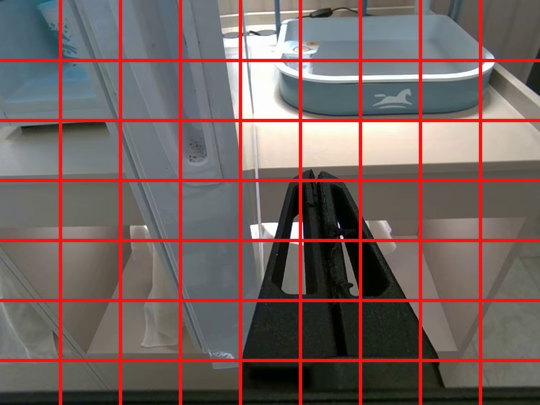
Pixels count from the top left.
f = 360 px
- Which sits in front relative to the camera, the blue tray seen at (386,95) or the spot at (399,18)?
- The blue tray seen at (386,95).
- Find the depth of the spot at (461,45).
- Around 652 millimeters.
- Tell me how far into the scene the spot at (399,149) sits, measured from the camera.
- Around 474 millimeters.
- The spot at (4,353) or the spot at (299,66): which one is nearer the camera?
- The spot at (299,66).
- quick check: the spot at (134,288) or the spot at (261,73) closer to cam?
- The spot at (261,73).
